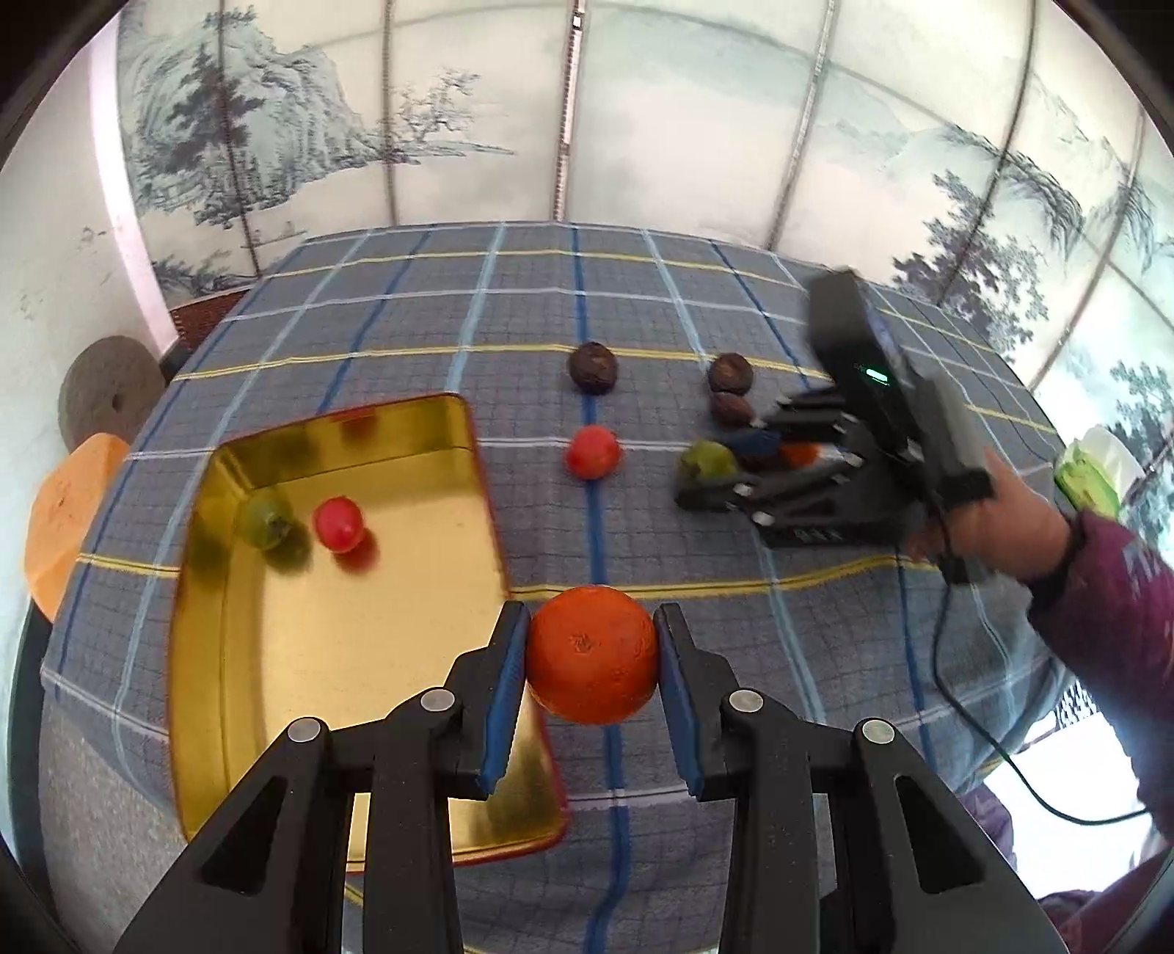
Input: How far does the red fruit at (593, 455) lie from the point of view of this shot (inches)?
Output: Maybe 10 inches.
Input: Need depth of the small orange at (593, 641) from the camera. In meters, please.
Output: Looks like 0.10 meters.
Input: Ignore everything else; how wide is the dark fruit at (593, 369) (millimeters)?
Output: Close to 39 millimeters.
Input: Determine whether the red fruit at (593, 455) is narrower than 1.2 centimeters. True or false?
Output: False
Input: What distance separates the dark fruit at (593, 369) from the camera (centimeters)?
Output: 32 centimeters.
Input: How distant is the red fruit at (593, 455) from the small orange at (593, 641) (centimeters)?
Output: approx 17 centimeters
